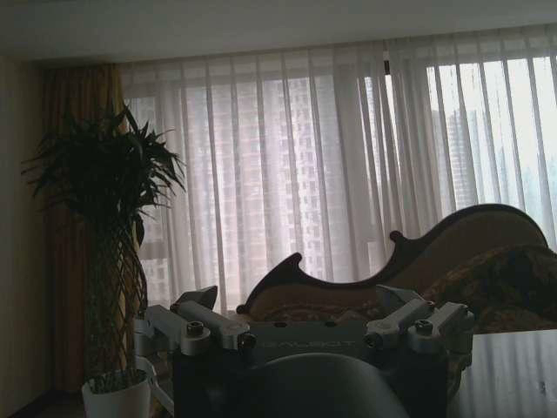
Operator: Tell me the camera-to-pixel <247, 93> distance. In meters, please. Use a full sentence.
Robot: Pixel <247, 93> appears at a camera distance of 2.49 m.
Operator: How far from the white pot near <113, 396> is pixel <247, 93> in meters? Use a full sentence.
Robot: The vector from pixel <247, 93> to the white pot near <113, 396> has a length of 2.02 m.
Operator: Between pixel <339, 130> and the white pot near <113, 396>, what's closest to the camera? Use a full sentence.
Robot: Of the two, pixel <339, 130> and the white pot near <113, 396>, the one nearest the camera is the white pot near <113, 396>.
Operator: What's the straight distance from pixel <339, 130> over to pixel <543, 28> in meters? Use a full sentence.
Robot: Going straight from pixel <339, 130> to pixel <543, 28> covers 1.67 m.
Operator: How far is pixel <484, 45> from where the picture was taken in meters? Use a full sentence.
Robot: The estimated depth of pixel <484, 45> from the camera is 2.49 m.
